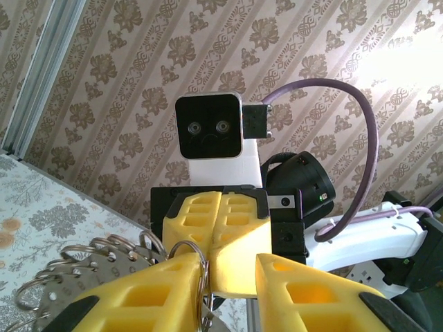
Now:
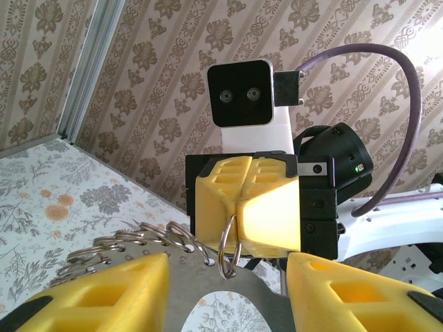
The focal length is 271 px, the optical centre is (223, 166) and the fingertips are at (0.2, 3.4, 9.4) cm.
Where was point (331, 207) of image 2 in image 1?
[300, 240]
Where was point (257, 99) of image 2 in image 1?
[226, 132]
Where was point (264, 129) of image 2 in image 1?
[232, 161]
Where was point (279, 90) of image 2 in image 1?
[247, 123]
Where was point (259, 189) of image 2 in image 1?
[231, 233]
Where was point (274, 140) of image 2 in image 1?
[242, 172]
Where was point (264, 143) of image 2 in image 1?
[233, 175]
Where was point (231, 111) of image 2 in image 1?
[200, 143]
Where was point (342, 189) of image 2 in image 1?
[307, 216]
